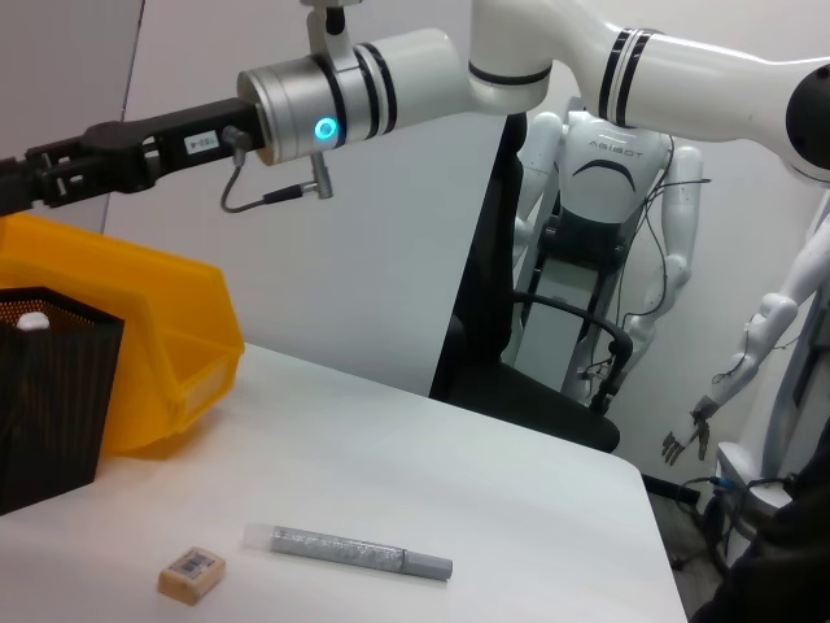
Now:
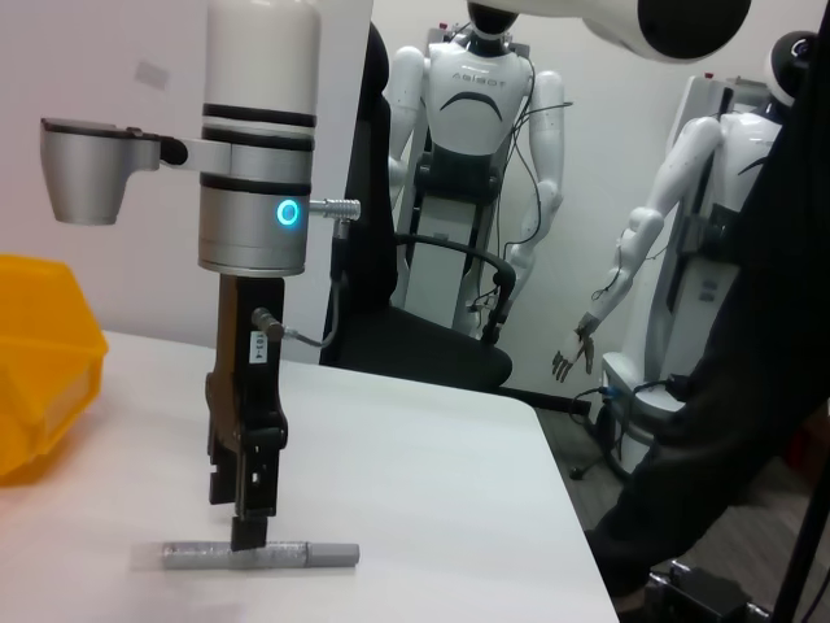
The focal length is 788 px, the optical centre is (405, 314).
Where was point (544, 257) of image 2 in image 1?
[664, 334]
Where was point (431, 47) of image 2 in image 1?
[570, 114]
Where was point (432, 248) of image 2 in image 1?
[549, 310]
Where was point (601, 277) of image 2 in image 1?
[724, 361]
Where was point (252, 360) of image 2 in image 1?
moved
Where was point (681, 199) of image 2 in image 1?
[818, 289]
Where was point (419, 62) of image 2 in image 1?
[557, 128]
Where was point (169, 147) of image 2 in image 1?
moved
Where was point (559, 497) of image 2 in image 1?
[657, 556]
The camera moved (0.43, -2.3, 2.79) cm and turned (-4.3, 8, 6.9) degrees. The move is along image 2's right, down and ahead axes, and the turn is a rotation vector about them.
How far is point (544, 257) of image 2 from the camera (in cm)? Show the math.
Match in image 1: (664, 334)
Lens distortion: small
With the camera's turn undone = (664, 334) rotated by (4.3, -8, -6.9) degrees = (544, 251)
Parallax in y = 251 - 257 = -6 px, too small to triangulate
Depth ≈ 289.8 cm
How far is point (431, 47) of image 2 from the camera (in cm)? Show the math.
Match in image 1: (570, 114)
Lens distortion: small
With the camera's turn undone = (570, 114) rotated by (4.3, -8, -6.9) degrees = (432, 42)
Parallax in y = 42 - 47 = -5 px, too small to triangulate
Depth ≈ 237.9 cm
